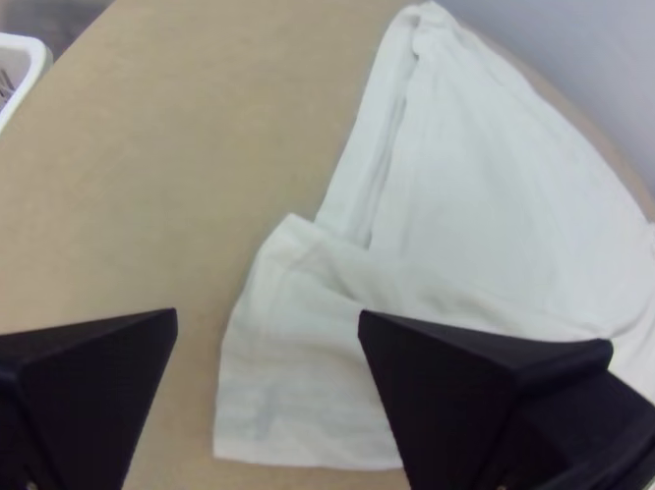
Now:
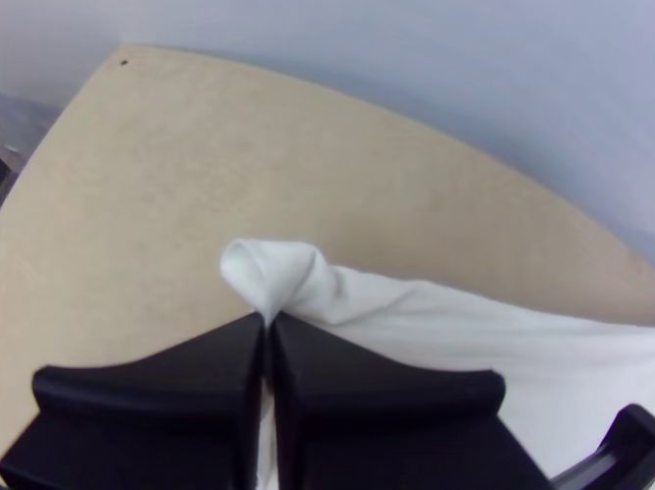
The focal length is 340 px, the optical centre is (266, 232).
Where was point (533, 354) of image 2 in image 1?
[549, 172]
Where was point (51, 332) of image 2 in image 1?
[151, 101]
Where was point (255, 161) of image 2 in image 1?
[331, 6]
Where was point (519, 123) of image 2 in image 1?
[514, 23]
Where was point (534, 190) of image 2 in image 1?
[529, 72]
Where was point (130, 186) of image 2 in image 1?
[231, 8]
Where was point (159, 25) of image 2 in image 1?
out of view
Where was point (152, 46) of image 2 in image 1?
out of view
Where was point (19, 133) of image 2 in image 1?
hidden
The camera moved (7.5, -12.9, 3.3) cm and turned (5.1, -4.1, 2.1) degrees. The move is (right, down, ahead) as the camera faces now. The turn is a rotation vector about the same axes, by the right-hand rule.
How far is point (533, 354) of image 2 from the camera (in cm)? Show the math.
Same point in image 1: (549, 172)
Lens distortion: too large to triangulate
Depth by eye ≈ 17.2 cm
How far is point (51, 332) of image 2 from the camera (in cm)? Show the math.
Same point in image 1: (151, 101)
Lens distortion: too large to triangulate
Depth by eye ≈ 18.1 cm
